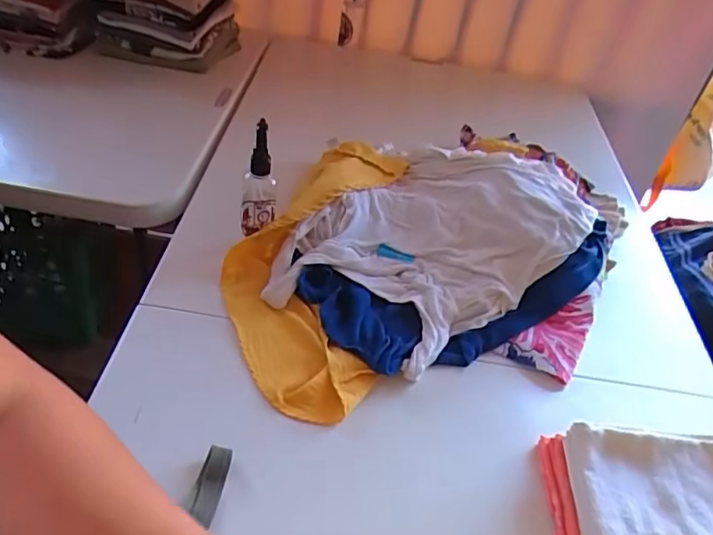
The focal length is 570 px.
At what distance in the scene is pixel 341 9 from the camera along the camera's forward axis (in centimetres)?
120.1

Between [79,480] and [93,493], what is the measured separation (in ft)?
0.039

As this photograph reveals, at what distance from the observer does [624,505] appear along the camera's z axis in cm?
54.4

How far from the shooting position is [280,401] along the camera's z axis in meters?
0.634

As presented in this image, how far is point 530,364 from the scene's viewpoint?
2.374ft

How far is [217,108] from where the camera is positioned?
3.497 ft

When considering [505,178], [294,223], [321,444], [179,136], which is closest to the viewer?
[321,444]

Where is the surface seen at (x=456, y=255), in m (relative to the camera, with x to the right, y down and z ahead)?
(0.135, -0.016, 0.785)

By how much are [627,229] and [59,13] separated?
3.712 feet

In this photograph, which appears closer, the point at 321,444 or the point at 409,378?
the point at 321,444

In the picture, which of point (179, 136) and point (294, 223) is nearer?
point (294, 223)

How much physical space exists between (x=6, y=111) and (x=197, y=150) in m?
0.470

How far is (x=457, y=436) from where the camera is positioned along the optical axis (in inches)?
25.62

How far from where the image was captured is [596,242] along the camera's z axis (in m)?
0.795

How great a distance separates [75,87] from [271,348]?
883 millimetres

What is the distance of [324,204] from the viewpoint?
0.779 m

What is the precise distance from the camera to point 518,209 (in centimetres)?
79.5

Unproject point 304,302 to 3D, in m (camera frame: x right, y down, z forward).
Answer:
(-0.068, 0.046, 0.736)

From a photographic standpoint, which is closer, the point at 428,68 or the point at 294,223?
the point at 294,223

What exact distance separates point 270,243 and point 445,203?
0.261 meters

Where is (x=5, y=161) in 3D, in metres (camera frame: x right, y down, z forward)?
(-0.825, -0.250, 1.293)

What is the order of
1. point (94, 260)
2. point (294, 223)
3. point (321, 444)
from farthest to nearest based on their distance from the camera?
point (94, 260)
point (294, 223)
point (321, 444)

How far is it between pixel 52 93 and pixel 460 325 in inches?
40.74
